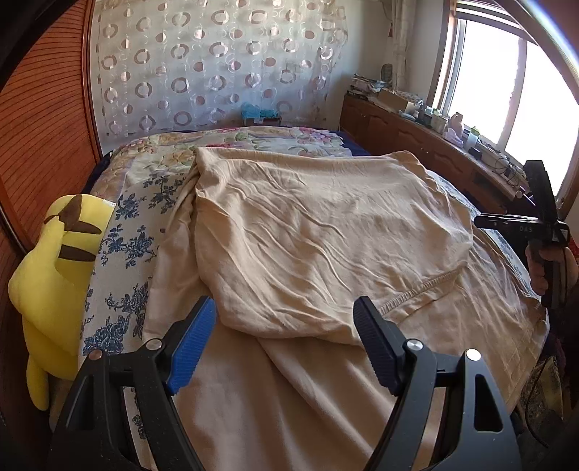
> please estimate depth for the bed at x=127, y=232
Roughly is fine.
Around 199 mm.
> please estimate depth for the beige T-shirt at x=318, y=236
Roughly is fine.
Around 224 mm.
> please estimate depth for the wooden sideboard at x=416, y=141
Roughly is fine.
Around 1291 mm.
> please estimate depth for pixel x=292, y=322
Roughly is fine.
Around 148 mm.
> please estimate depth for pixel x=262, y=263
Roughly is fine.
Around 192 mm.
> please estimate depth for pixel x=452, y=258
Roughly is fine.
Around 223 mm.
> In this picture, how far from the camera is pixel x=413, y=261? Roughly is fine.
About 214 mm from the camera.
